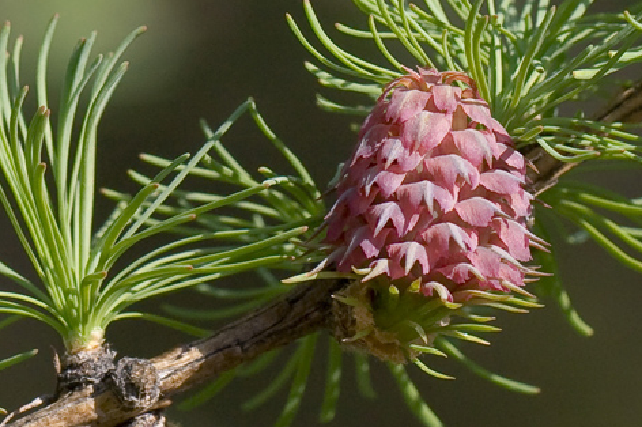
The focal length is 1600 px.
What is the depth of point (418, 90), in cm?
9.9
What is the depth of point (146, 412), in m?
0.10
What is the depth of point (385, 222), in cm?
9.4
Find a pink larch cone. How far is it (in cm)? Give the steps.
Location: (434, 193)
Edge pixels: (410, 71), (453, 299)
Size in the image = sqrt((453 - 410)^2 + (299 - 71)^2) = 232 px
True size: about 1.4 cm
Distance from the camera = focal length * true size / size in the image = 1600 * 1.4 / 232 = 9.7 cm
